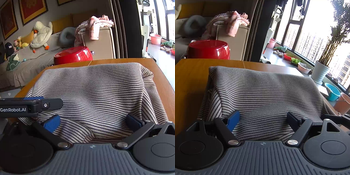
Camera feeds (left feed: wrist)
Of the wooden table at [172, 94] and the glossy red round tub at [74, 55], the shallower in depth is the wooden table.
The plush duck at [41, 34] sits 143.7 centimeters from the camera.
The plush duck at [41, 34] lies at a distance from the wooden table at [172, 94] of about 184.7 centimeters.
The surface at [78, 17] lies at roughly 131.0 centimeters from the camera.
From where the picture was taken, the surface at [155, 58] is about 166.1 centimeters away.
